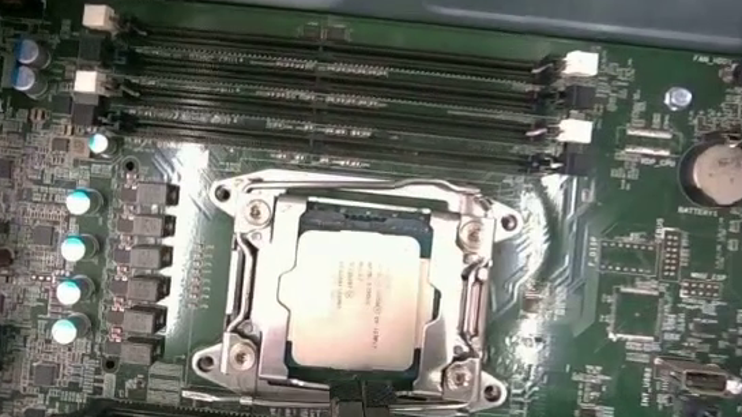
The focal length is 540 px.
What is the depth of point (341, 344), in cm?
17.0
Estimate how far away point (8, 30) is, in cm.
18.2
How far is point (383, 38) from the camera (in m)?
0.18
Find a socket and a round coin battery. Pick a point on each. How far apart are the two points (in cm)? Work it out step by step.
Socket: pixel (251, 273), depth: about 17.4 cm
Round coin battery: pixel (720, 171), depth: about 17.2 cm
Offset in the image plane: about 15.5 cm
Depth offset = 17.4 - 17.2 = 0.2 cm
Total distance = sqrt(offset in the image plane^2 + depth offset^2) = sqrt(15.5^2 + 0.2^2) = 15.5 cm
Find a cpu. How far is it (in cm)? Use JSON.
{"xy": [357, 301], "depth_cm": 17.0}
